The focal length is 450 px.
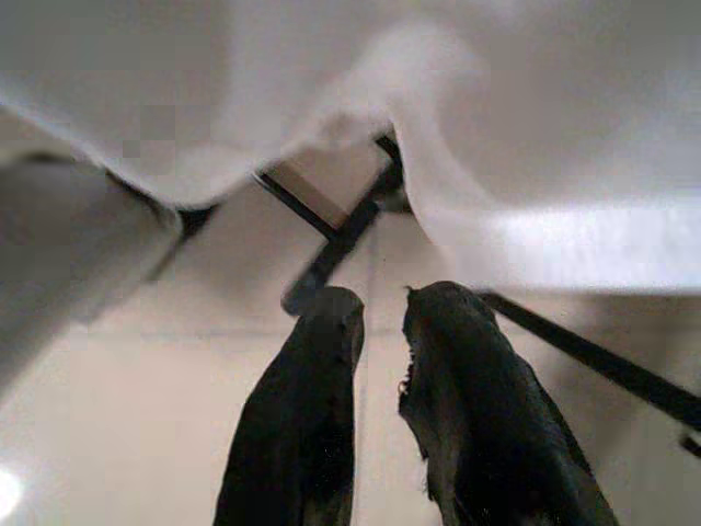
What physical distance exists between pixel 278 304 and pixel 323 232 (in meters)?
0.146

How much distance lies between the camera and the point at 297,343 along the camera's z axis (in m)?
0.074

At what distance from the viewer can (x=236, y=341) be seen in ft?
2.317

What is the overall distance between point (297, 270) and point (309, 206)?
0.105 m

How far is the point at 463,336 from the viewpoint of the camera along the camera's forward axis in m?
0.072

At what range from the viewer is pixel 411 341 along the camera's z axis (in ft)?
0.305

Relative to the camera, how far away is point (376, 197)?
64.2 centimetres

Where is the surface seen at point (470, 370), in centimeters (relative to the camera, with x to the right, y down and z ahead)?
(1.8, 1.7, 6.7)

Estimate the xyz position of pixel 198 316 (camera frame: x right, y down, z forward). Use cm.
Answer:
(-23.7, 9.1, 69.1)

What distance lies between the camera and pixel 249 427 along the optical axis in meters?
0.063

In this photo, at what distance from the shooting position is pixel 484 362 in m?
0.067

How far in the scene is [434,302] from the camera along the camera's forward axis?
0.271 feet

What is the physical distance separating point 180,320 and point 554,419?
69.4 centimetres

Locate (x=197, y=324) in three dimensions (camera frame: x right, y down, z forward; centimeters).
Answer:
(-23.8, 10.5, 69.0)

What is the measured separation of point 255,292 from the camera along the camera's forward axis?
2.284 feet
